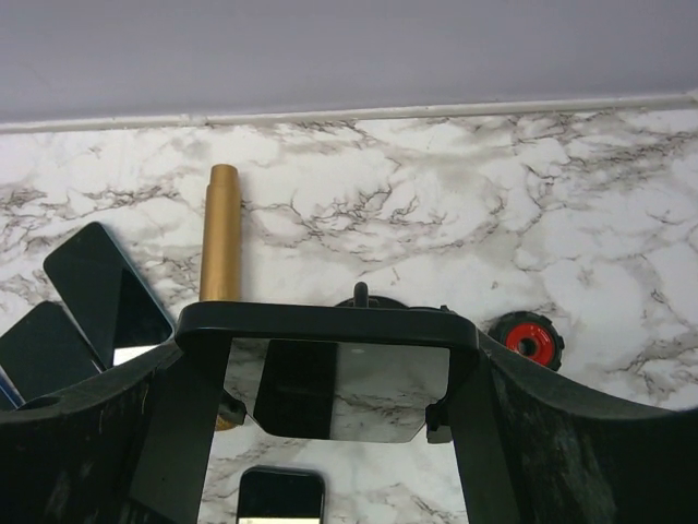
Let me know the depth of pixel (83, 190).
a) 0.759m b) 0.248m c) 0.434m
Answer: c) 0.434m
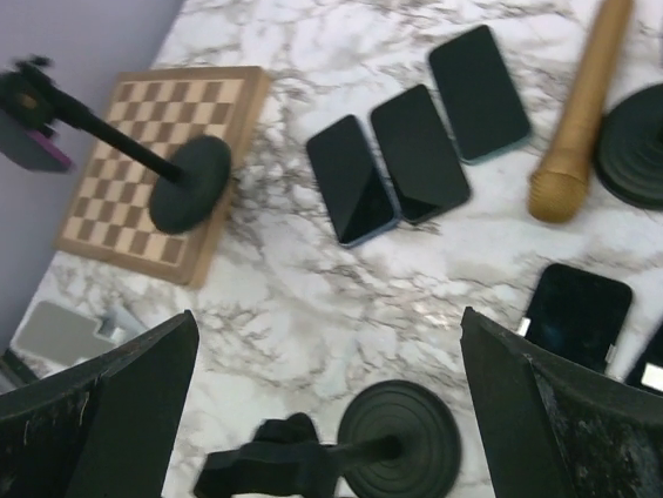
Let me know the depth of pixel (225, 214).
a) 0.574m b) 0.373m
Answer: a) 0.574m
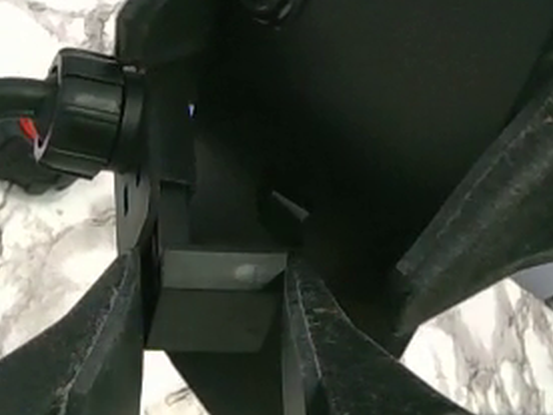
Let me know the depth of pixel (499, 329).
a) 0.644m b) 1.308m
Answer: a) 0.644m
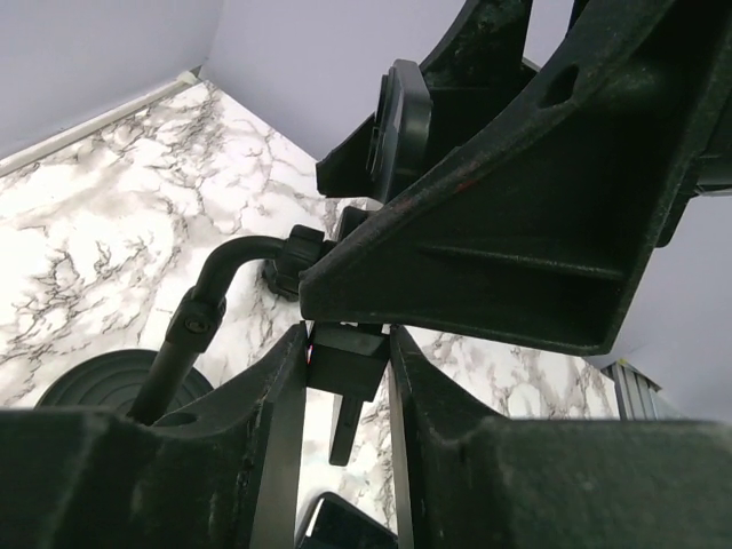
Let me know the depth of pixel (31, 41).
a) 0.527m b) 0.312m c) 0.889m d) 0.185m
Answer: b) 0.312m
